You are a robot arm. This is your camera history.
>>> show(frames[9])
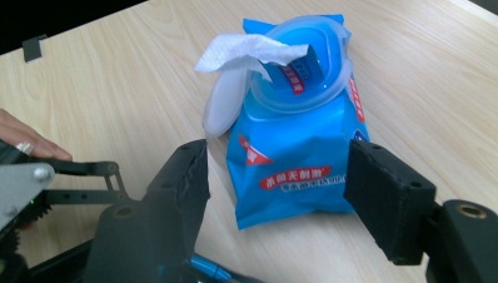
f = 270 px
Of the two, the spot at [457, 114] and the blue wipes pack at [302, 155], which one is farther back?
spot at [457, 114]
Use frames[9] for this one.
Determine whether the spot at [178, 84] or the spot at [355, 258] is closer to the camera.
spot at [355, 258]
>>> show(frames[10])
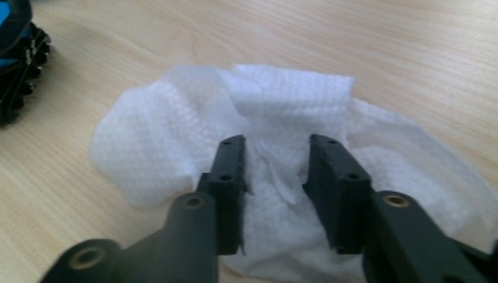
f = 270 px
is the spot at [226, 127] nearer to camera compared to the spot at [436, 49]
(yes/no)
Yes
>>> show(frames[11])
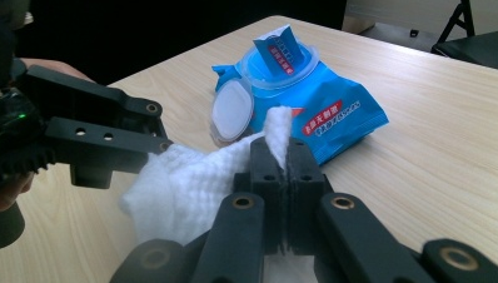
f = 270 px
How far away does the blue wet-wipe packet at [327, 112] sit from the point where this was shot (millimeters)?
246
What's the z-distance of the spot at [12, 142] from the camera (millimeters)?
94
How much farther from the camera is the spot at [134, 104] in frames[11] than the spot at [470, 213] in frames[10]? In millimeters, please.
35
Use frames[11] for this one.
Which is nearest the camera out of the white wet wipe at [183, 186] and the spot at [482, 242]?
white wet wipe at [183, 186]
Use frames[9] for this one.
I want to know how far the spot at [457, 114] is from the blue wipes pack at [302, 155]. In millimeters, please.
193
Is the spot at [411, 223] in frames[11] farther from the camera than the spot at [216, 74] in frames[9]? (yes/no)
No
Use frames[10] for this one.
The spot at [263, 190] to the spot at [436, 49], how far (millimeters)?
133
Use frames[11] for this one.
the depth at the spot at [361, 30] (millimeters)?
1894
